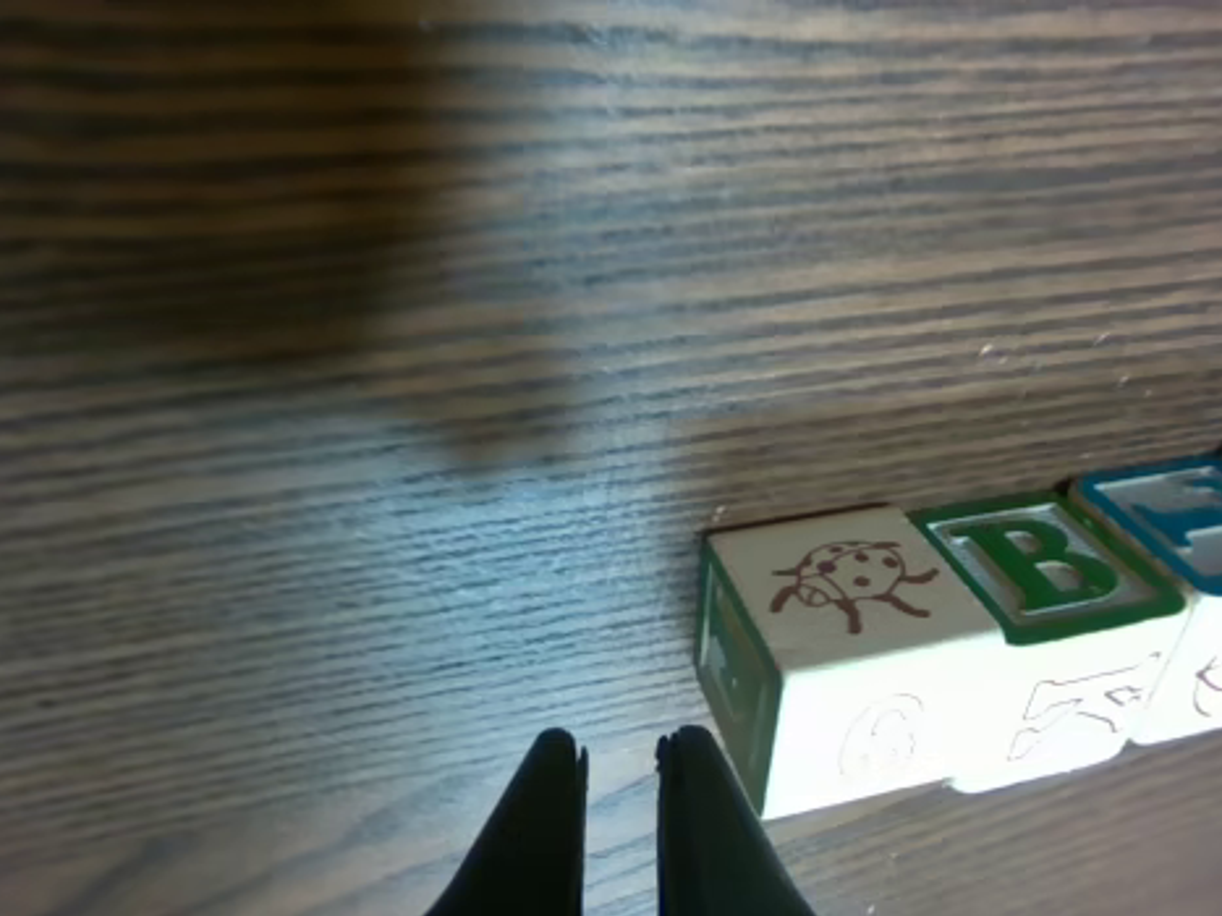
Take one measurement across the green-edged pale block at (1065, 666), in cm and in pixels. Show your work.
Physical size: about 4.1 cm
Edges: (1039, 492), (1080, 766)
Size in pixels = sqrt((1080 - 1039)^2 + (766 - 492)^2) = 277 px
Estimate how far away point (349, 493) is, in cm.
10.7
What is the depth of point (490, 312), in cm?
9.8
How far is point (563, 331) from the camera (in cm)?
10.1
